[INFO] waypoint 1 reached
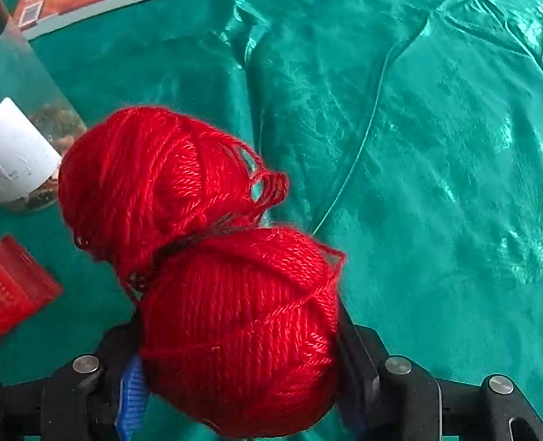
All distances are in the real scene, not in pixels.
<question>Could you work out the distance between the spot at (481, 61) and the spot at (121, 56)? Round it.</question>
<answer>roughly 28 centimetres</answer>
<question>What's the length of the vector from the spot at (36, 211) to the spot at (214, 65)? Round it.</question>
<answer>roughly 15 centimetres</answer>
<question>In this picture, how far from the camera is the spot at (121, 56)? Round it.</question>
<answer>roughly 25 centimetres</answer>
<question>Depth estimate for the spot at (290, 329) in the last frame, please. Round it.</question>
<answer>roughly 8 centimetres</answer>
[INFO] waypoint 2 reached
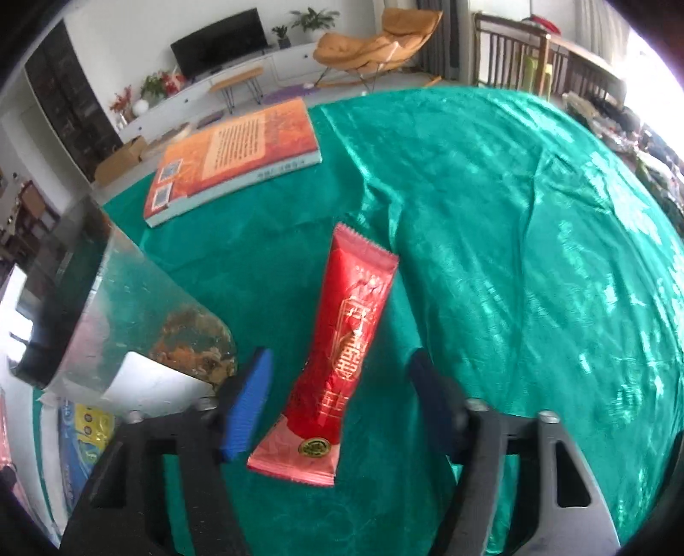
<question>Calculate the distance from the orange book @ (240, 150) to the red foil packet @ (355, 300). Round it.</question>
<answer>roughly 22 centimetres</answer>
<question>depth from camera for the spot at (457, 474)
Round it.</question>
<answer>roughly 9 centimetres</answer>
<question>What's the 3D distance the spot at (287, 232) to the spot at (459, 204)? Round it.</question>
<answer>roughly 13 centimetres</answer>
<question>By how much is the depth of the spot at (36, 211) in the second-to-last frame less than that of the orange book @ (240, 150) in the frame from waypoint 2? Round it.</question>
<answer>5 centimetres</answer>
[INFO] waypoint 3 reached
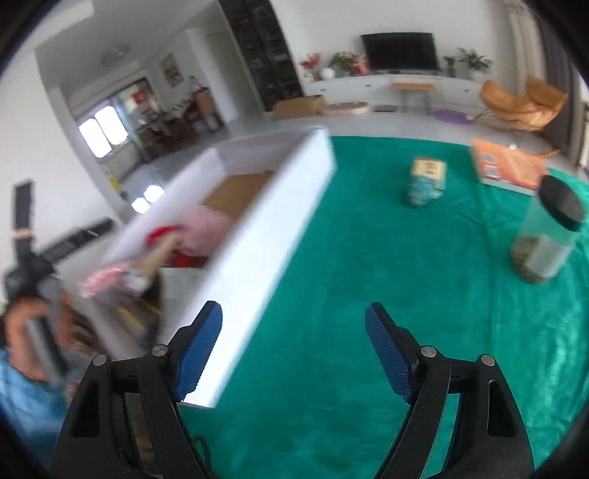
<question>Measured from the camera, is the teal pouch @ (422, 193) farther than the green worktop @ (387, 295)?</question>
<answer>yes</answer>
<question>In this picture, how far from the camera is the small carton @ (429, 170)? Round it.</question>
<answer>roughly 33 centimetres</answer>
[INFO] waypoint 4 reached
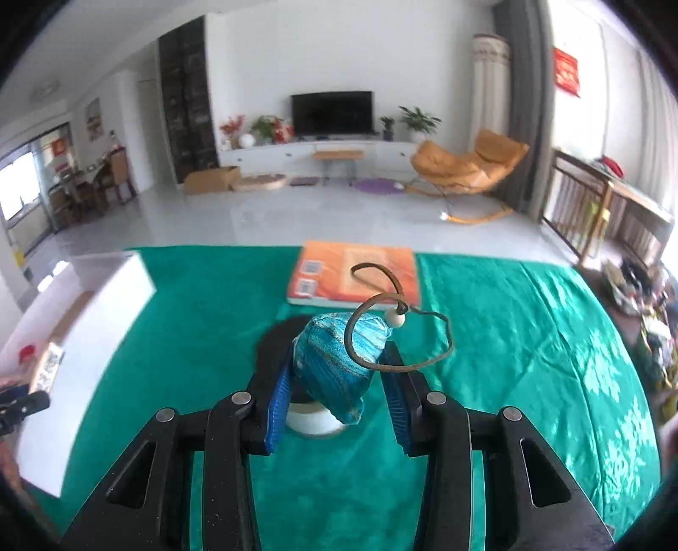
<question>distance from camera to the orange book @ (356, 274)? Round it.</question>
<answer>roughly 44 centimetres</answer>
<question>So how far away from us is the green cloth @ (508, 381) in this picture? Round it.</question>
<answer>roughly 28 centimetres</answer>
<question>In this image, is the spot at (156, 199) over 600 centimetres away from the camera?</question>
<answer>no</answer>
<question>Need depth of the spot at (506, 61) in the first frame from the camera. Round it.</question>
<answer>roughly 23 centimetres</answer>
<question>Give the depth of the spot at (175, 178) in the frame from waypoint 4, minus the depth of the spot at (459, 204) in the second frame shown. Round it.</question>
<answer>275 centimetres</answer>
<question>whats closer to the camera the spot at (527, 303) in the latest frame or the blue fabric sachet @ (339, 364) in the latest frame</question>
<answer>the blue fabric sachet @ (339, 364) in the latest frame</answer>
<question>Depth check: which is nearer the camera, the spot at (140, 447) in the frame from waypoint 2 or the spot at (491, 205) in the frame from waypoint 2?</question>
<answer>the spot at (140, 447) in the frame from waypoint 2</answer>
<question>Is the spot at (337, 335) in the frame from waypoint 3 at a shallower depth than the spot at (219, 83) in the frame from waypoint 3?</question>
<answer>yes</answer>
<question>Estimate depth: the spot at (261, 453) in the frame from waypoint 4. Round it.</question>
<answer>roughly 6 centimetres</answer>
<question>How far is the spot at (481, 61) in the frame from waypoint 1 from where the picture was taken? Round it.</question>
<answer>roughly 23 centimetres</answer>
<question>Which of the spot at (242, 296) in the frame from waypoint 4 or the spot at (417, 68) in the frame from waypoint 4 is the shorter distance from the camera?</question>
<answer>the spot at (242, 296) in the frame from waypoint 4</answer>
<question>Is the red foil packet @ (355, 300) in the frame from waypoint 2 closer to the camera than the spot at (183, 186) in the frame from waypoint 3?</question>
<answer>yes</answer>
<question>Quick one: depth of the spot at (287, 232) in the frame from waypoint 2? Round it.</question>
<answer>roughly 19 centimetres</answer>
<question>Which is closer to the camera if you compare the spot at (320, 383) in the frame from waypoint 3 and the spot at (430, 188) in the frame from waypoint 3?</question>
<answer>the spot at (320, 383) in the frame from waypoint 3</answer>
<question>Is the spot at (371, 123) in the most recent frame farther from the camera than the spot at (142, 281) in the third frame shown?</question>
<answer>yes</answer>
